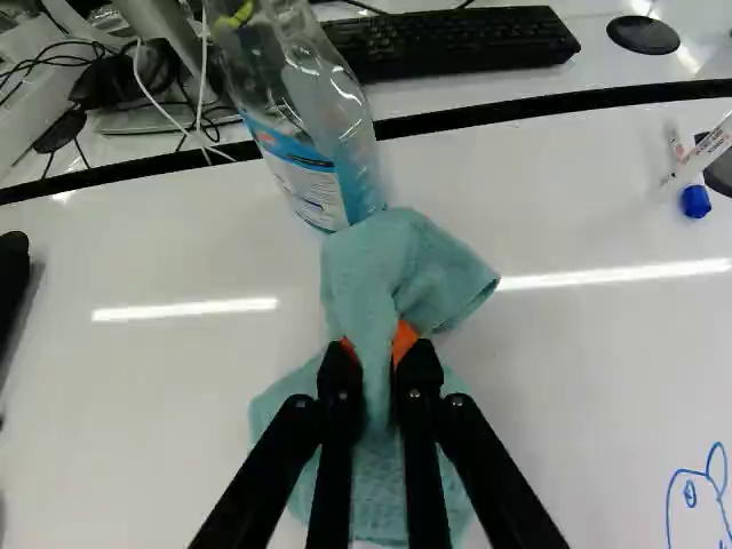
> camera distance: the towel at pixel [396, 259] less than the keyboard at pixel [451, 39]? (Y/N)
Y.
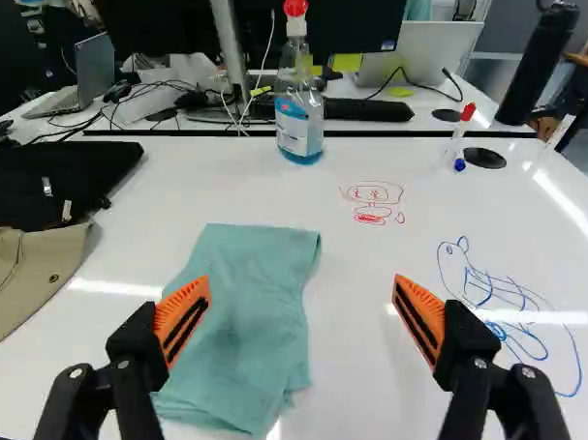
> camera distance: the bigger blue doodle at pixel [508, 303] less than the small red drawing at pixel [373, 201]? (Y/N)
Y.
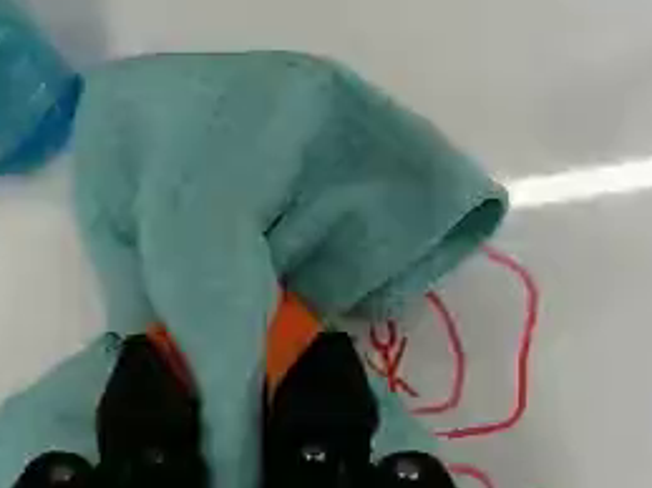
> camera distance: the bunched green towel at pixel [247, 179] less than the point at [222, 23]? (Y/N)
Y.
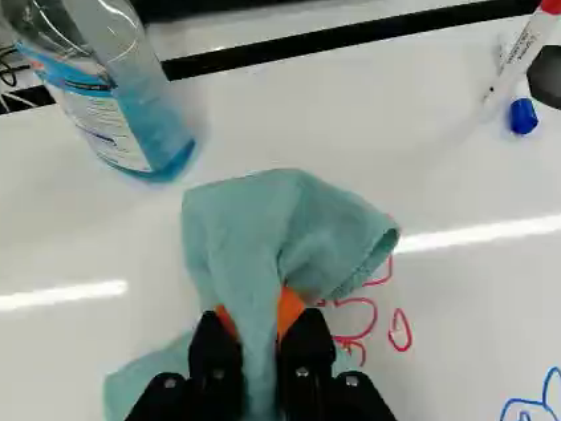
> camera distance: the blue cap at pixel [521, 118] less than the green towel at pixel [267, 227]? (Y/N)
N.
